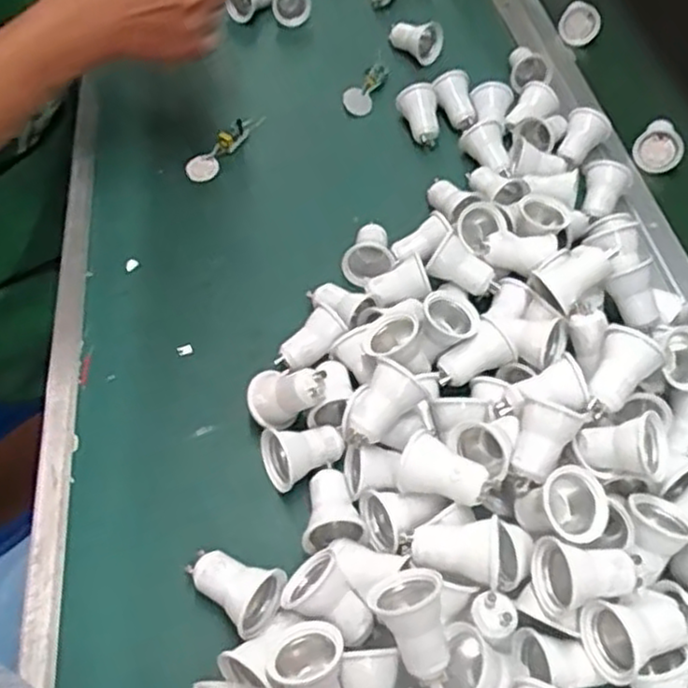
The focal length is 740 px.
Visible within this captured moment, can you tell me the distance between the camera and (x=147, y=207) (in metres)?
0.54

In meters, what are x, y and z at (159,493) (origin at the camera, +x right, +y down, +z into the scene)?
(-0.102, 0.082, 0.406)

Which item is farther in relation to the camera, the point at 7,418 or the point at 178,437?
the point at 7,418

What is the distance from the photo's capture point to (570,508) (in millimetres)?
356

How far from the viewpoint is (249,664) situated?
325 millimetres

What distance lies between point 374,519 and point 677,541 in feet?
0.49

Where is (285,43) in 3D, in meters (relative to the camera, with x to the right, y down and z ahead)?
(-0.054, -0.277, 0.670)

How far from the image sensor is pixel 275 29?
26.66 inches

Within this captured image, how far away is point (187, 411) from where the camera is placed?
434 mm

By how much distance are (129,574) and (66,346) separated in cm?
15.5

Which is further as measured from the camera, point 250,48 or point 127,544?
point 250,48

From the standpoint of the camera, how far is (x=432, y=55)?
65.1 cm

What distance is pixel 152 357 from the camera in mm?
457

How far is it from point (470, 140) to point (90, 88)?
0.30 meters

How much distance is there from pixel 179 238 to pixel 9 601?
0.27 metres

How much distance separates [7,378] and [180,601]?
323mm

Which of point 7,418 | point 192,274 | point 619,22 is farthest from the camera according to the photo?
point 619,22

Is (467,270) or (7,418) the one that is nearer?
(467,270)

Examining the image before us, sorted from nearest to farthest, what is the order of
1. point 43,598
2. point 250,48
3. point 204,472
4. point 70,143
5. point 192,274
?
point 43,598 < point 204,472 < point 192,274 < point 70,143 < point 250,48

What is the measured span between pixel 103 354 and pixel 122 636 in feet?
0.58

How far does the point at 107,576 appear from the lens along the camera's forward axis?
1.226ft

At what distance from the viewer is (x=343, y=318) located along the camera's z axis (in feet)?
1.47

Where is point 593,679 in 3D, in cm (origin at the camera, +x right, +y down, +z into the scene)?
(11.3, 15.2, 34.1)
